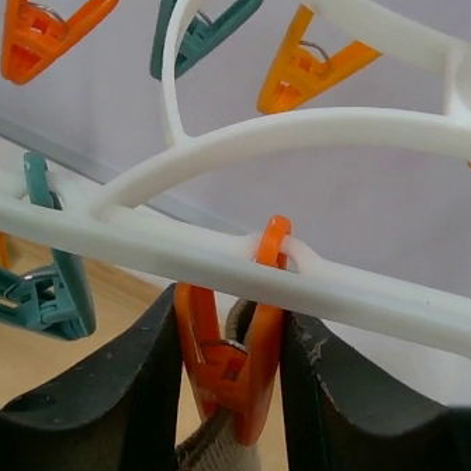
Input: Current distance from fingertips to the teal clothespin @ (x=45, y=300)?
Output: It measures 5 centimeters.
